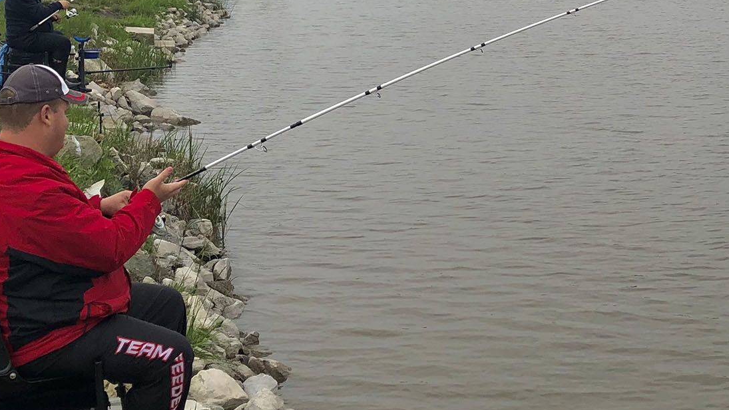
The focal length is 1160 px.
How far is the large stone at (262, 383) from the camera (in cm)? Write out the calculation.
Edges: (242, 387), (279, 382)
True size: about 22.3 cm
Apparent size = sqrt((279 - 242)^2 + (387 - 382)^2) = 37 px
Distance = focal length * true size / apparent size = 1160 * 22.3 / 37 = 699.1 cm
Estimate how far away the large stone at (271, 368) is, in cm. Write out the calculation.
Edges: (248, 361), (289, 375)
True size: about 28.9 cm
Apparent size = sqrt((289 - 248)^2 + (375 - 361)^2) = 43 px
Distance = focal length * true size / apparent size = 1160 * 28.9 / 43 = 779.6 cm
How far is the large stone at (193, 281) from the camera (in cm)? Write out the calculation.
Edges: (175, 270), (205, 293)
True size: about 28.7 cm
Apparent size = sqrt((205 - 175)^2 + (293 - 270)^2) = 38 px
Distance = focal length * true size / apparent size = 1160 * 28.7 / 38 = 876.1 cm
